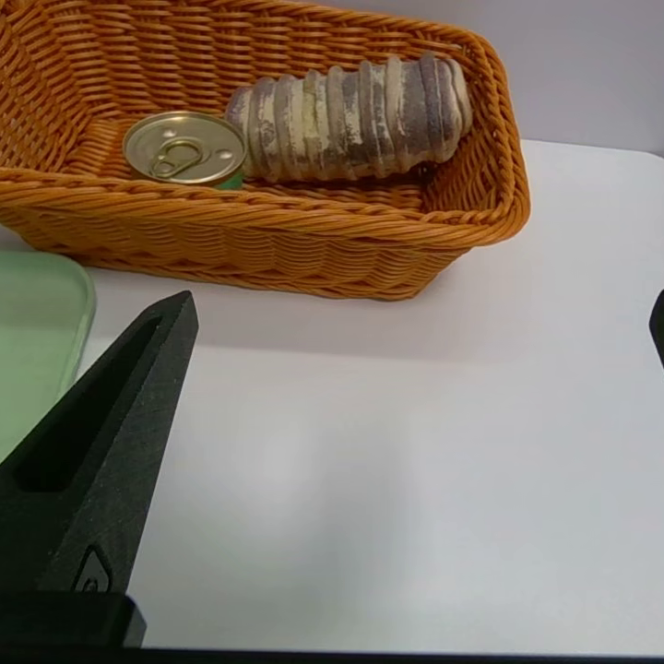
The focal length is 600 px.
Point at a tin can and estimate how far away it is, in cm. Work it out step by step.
Position in the image: (183, 148)
Endpoints: (123, 142), (247, 154)
Span in the image = √((247 − 123)² + (154 − 142)²) = 125 px
True span ≈ 6.9 cm
Depth = focal length × true span ÷ span in the image = 600 × 6.9 ÷ 125 = 33.1 cm
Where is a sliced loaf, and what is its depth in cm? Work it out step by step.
Position in the image: (351, 115)
Endpoints: (244, 142), (470, 102)
Span in the image = √((470 − 244)² + (142 − 102)²) = 230 px
True span ≈ 13.5 cm
Depth = focal length × true span ÷ span in the image = 600 × 13.5 ÷ 230 = 35.2 cm
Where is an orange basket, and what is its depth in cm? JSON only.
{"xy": [218, 231], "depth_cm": 28.8}
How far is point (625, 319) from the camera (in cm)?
38.4
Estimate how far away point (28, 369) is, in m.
0.297
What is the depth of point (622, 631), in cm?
26.0
